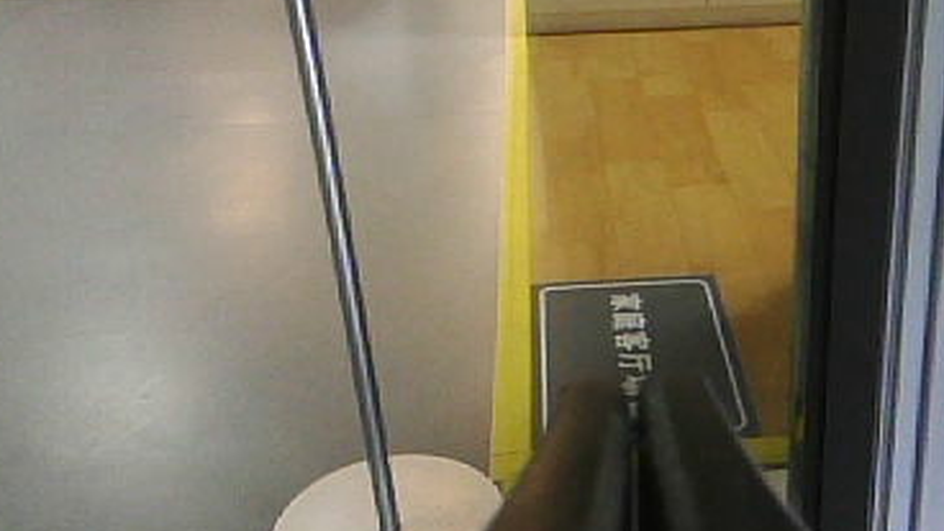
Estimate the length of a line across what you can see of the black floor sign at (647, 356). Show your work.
Physical size ≈ 29.6 cm
Endpoints: (540, 360), (738, 354)
Apparent size = √((738 - 540)² + (360 - 354)²) = 198 px
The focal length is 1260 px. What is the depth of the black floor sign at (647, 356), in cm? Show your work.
Depth = focal length × physical size / apparent size = 1260 × 29.6 / 198 = 188.4 cm
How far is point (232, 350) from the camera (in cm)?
195.6
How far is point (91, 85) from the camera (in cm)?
306.3
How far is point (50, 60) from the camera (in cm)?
326.5
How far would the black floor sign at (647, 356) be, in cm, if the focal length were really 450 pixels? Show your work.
Depth = focal length × physical size / apparent size = 450 × 29.6 / 198 = 67.3 cm
